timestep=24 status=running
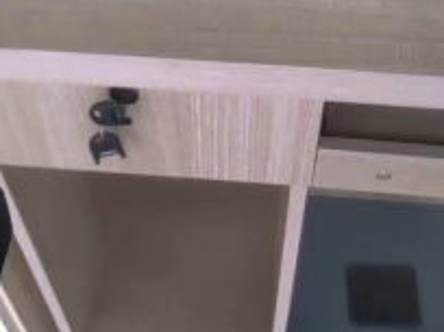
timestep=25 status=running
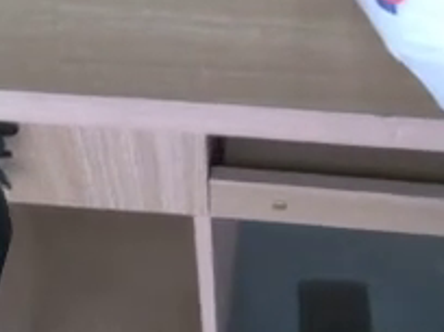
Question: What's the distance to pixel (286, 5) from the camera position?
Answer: 531 mm

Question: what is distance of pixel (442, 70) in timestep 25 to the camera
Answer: 420 mm

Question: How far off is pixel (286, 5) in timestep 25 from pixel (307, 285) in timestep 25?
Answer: 744 mm

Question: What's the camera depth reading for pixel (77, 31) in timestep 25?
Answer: 512 mm

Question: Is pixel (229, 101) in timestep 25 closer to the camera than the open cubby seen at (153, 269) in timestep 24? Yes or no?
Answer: Yes

